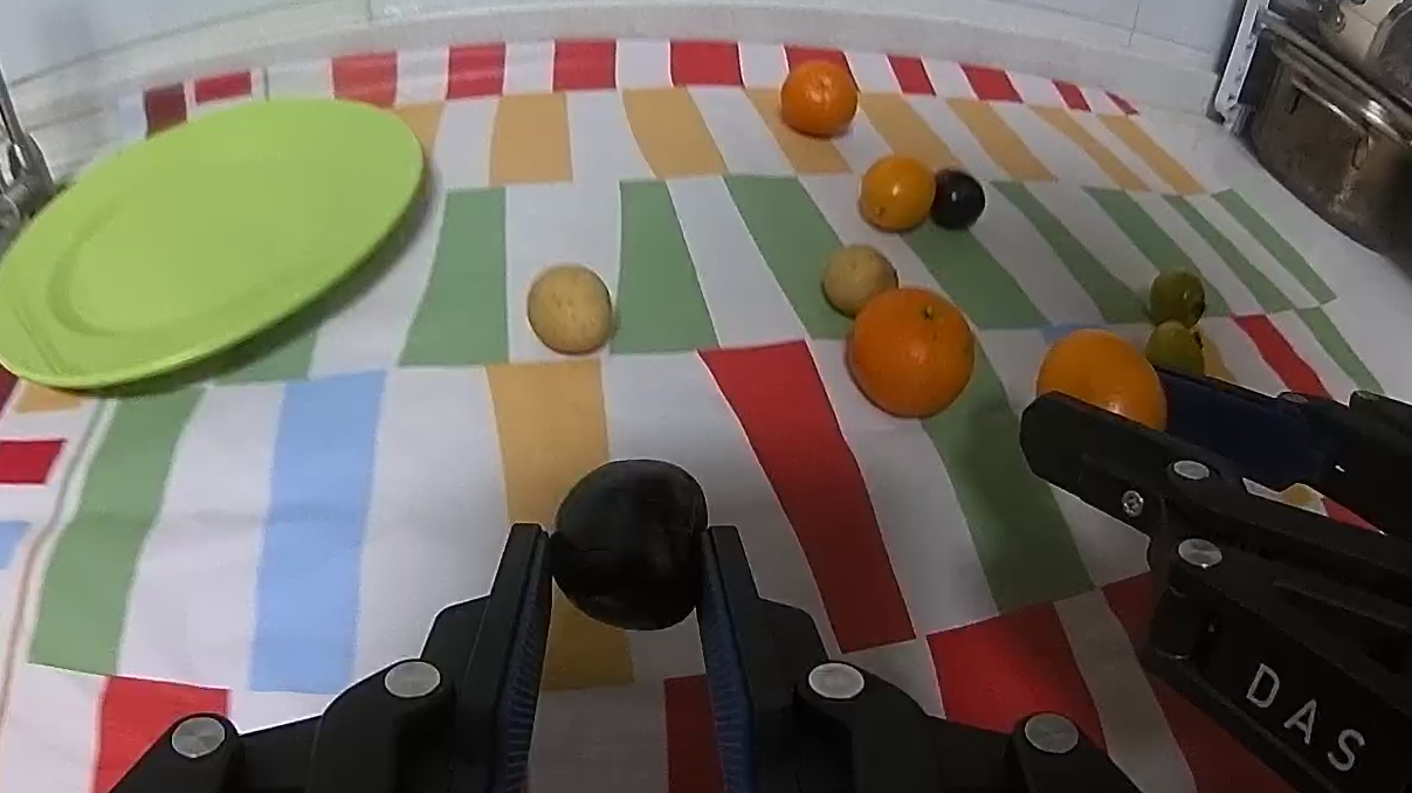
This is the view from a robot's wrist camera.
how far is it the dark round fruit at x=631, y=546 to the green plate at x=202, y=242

26.4 centimeters

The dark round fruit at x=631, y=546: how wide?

2.5 centimeters

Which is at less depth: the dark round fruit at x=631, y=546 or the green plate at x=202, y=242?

the dark round fruit

